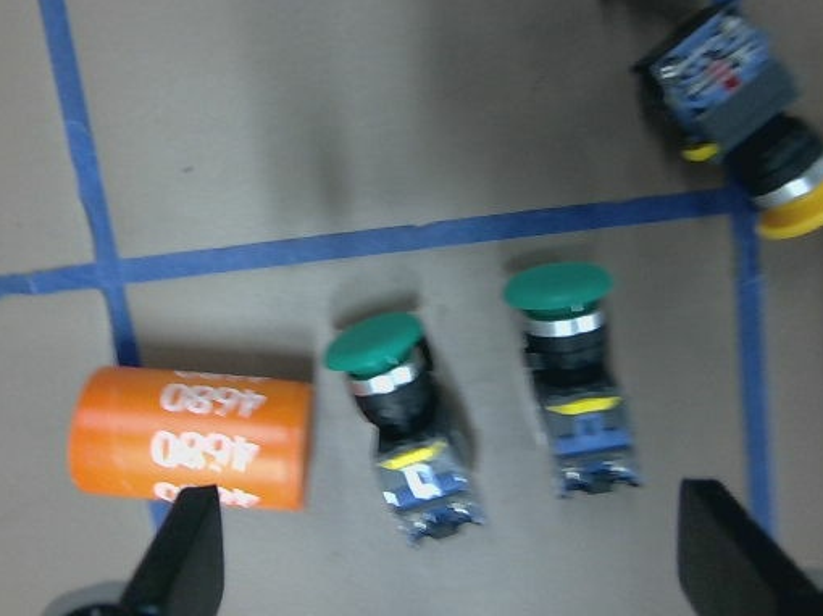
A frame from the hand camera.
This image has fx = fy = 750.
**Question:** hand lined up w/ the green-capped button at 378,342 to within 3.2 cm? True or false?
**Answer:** True.

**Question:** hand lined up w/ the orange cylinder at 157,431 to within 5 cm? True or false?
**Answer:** False.

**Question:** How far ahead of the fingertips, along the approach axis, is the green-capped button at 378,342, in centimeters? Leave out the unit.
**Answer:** 10.4

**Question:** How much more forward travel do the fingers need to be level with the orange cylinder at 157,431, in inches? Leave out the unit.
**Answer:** 3.7

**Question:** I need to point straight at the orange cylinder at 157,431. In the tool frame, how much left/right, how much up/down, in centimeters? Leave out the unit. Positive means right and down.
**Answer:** (-9.1, 2.2)

